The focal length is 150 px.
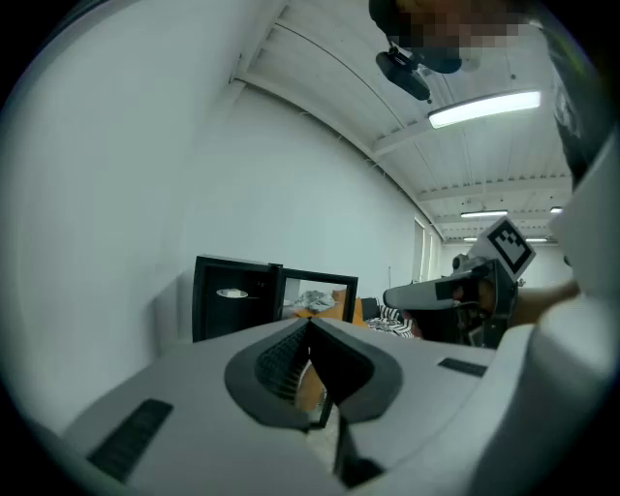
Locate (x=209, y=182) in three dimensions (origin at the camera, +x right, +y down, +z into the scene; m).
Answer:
(-0.780, -0.504, 0.950)

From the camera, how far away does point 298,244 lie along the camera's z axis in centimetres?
136.8

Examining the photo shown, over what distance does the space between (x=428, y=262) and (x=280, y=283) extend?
4498 millimetres

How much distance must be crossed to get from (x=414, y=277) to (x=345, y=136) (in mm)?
3114

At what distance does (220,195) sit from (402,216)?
2.924 m

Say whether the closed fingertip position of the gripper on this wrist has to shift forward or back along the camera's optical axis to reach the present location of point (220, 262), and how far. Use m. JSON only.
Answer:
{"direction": "forward", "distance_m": 0.468}

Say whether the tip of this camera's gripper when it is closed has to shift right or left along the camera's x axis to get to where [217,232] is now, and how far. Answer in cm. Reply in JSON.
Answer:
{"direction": "left", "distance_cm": 70.7}

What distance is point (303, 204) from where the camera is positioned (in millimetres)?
1404

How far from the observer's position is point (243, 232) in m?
1.102

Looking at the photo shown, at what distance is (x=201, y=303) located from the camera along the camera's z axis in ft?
1.716

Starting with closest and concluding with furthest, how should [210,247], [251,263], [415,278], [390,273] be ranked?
[251,263], [210,247], [390,273], [415,278]

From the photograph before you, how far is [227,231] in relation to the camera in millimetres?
1032

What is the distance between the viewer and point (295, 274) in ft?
2.146

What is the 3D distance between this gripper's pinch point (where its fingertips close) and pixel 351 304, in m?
0.628

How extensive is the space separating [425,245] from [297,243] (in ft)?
12.403

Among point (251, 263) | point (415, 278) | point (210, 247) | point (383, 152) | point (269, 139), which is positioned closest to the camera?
point (251, 263)

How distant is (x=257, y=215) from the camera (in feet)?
3.821

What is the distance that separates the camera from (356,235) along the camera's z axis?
1.798 meters

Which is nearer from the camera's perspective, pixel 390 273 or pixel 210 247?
pixel 210 247

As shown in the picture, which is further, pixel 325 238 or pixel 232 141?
pixel 325 238

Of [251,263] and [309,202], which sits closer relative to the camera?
[251,263]

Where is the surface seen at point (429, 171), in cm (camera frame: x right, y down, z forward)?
(213.4, -135.7, 202.3)

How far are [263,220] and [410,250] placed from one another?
2901 millimetres

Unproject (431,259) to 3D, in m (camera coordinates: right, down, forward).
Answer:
(3.594, 0.347, 3.619)

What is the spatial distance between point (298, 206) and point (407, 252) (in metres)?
2.432

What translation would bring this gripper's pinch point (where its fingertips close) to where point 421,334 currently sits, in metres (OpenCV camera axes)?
(0.133, 0.058, 0.033)

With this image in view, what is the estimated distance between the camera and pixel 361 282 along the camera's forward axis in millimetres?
1835
